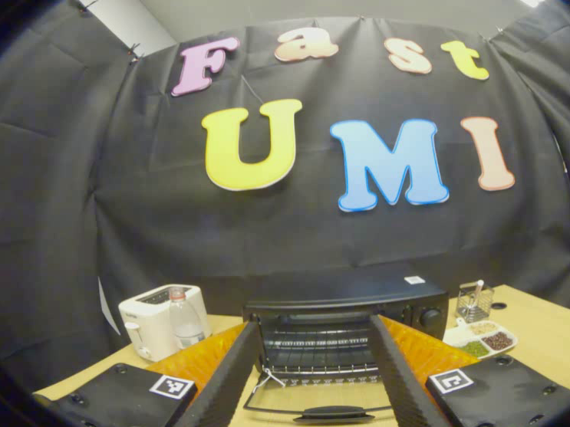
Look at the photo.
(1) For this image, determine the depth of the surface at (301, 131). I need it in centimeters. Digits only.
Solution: 75.1
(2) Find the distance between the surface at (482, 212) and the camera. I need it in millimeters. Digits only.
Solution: 614
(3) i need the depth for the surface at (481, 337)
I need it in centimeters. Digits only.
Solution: 33.9
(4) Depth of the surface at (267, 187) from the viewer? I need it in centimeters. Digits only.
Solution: 74.2
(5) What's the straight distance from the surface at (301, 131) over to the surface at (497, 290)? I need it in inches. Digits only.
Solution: 35.7
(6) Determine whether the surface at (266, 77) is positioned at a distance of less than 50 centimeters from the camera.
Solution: no
